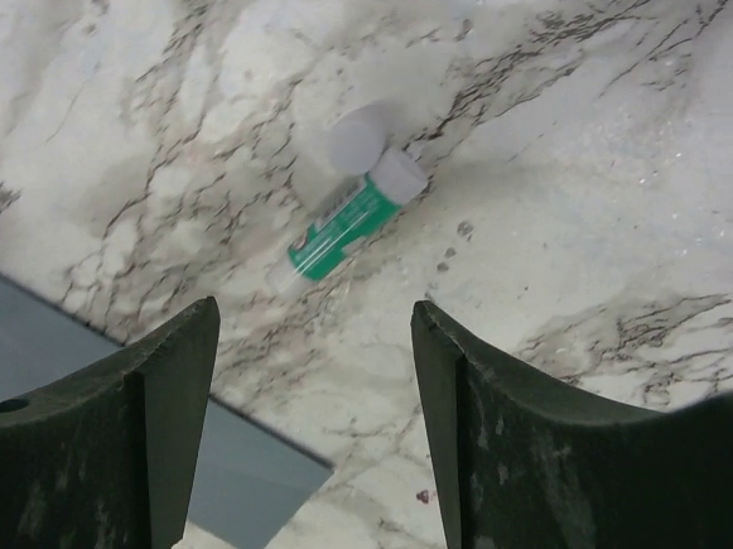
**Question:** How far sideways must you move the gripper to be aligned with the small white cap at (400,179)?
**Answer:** Right: 3.0 cm.

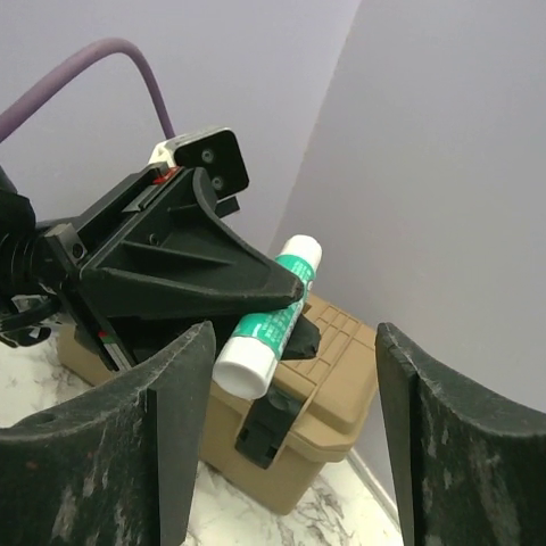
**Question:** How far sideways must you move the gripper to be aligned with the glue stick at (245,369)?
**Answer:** Left: 1.7 cm.

